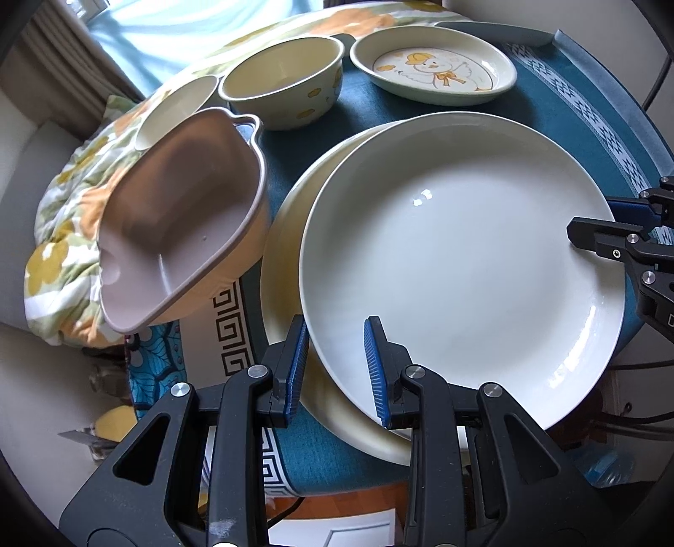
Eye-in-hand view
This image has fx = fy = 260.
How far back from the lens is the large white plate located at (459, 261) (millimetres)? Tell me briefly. Around 134 millimeters.
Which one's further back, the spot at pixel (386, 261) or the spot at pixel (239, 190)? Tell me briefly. The spot at pixel (239, 190) is more distant.
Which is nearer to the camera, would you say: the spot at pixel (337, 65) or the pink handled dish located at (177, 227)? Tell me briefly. The spot at pixel (337, 65) is closest.
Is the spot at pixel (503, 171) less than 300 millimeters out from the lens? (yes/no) yes
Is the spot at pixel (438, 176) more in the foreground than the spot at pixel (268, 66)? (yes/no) yes
